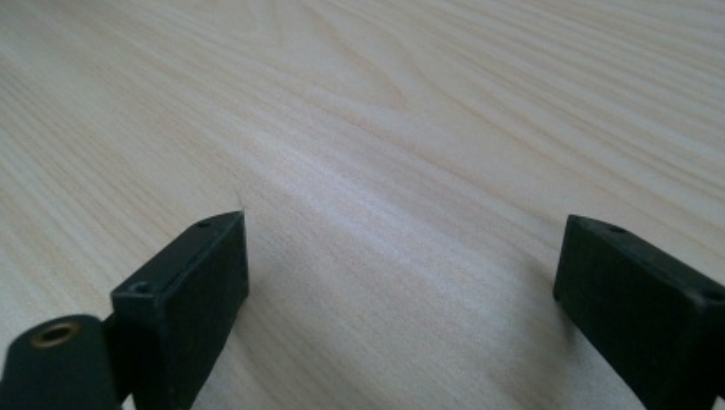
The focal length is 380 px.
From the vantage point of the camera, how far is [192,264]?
0.212ft

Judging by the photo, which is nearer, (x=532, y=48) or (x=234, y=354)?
(x=234, y=354)

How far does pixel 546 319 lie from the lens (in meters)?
0.098

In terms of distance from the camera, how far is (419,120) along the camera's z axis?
0.131 metres

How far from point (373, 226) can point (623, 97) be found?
103 mm

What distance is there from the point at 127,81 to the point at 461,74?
0.123 meters

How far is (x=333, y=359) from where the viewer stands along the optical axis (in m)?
0.094

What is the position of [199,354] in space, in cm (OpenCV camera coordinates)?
(-2.9, 2.6, 6.7)

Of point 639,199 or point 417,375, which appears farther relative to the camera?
point 639,199

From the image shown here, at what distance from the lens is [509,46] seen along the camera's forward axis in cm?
14.8

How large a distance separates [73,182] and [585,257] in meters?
0.143

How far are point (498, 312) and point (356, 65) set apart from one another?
9.9cm

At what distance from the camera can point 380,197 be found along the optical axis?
0.116m

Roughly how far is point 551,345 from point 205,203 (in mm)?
103

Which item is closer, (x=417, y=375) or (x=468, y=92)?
(x=417, y=375)

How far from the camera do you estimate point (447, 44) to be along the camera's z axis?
149 millimetres

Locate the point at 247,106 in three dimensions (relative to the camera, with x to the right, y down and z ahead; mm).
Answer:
(-40, -35, 134)

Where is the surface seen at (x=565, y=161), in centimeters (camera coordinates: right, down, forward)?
(6.5, -1.4, 12.2)

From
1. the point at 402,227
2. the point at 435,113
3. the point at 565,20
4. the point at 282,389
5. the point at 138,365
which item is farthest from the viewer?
the point at 565,20

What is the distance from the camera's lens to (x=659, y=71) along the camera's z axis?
0.141m

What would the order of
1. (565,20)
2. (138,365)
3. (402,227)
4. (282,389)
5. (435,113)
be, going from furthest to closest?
(565,20) → (435,113) → (402,227) → (282,389) → (138,365)

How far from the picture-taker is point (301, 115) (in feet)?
0.432

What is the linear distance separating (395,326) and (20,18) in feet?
0.638
